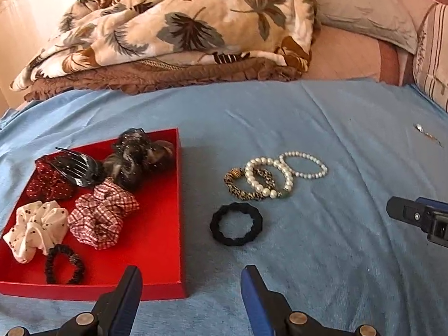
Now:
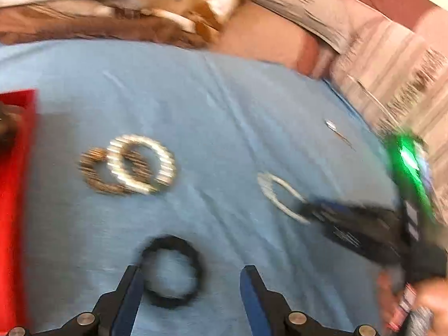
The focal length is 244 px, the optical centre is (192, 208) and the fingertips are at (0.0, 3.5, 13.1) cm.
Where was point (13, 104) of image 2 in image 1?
[160, 139]
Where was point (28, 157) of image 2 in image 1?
[181, 176]
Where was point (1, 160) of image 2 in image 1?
[159, 178]
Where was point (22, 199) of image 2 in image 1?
[181, 204]
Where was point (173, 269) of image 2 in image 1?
[297, 249]
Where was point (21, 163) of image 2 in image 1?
[177, 180]
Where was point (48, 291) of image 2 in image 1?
[204, 266]
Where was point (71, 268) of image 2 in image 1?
[222, 250]
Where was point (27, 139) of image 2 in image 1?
[178, 164]
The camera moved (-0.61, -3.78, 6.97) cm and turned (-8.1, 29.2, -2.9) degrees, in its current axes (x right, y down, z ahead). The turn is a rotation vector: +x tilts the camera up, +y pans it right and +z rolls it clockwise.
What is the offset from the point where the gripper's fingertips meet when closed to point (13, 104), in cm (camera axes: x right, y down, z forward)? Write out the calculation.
In image 1: (160, 139)
Lens distortion: too large to triangulate
Depth by eye ≈ 19.3 cm
Right of the camera ≈ -19.4 cm
Down from the camera ≈ -11.3 cm
Offset = (right, down, depth) - fingertips = (-19.4, -11.3, 19.3) - (0.0, 3.5, 13.1) = (-19.4, -14.8, 6.2) cm
Between the fingers? no
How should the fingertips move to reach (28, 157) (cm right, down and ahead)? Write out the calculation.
In image 1: (181, 176)
Lens distortion: too large to triangulate
Depth by eye ≈ 18.4 cm
Right of the camera ≈ -15.1 cm
Down from the camera ≈ -4.7 cm
Offset = (right, down, depth) - fingertips = (-15.1, -4.7, 18.4) - (0.0, 3.5, 13.1) = (-15.1, -8.2, 5.3) cm
Between the fingers? no
